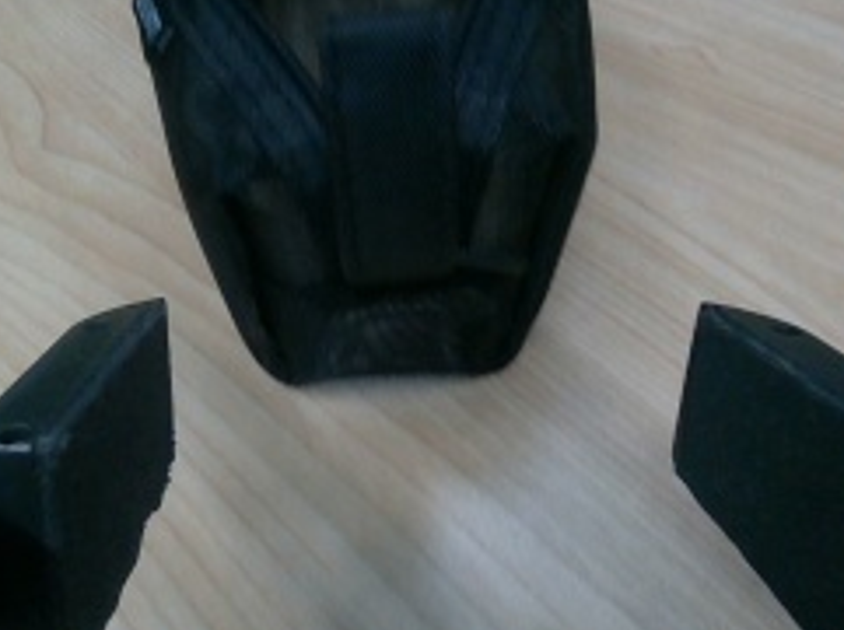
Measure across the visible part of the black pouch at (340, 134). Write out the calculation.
Physical size ≈ 7.0 cm
Endpoints: (169, 144), (595, 120)
Size in the image = √((595 - 169)² + (144 - 120)²) = 427 px
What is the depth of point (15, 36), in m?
0.269
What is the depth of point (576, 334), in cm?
17.1
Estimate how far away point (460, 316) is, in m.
0.147
